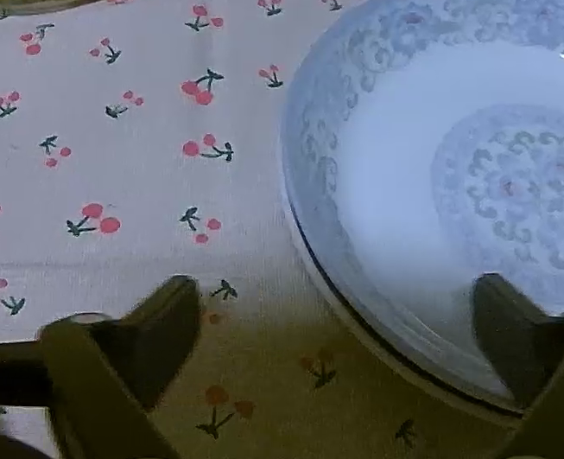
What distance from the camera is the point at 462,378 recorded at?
142mm

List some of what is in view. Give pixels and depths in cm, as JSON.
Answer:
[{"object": "cherry-print bench", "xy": [99, 138], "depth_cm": 21.5}, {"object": "round blue-patterned porcelain plate", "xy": [531, 173], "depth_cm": 20.3}]

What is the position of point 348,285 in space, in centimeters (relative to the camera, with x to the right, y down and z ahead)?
(1.6, 1.4, 15.7)

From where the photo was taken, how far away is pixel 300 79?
19.2 centimetres

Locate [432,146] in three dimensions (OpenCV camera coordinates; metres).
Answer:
(0.050, -0.027, 0.207)

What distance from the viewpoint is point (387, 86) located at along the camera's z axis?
219mm

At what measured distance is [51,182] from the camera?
0.672ft

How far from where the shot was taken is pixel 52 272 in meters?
0.188

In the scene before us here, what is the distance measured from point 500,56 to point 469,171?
60 mm

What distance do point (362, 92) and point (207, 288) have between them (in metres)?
0.085

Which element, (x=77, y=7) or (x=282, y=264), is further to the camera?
(x=77, y=7)

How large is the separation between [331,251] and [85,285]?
7.6 centimetres

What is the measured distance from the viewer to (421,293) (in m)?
0.177

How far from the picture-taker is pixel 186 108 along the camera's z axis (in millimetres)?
224

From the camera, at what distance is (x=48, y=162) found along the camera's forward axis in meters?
0.209

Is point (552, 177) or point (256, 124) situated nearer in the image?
point (552, 177)

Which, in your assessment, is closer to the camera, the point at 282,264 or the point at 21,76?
the point at 282,264

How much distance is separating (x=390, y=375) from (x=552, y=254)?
2.45 inches
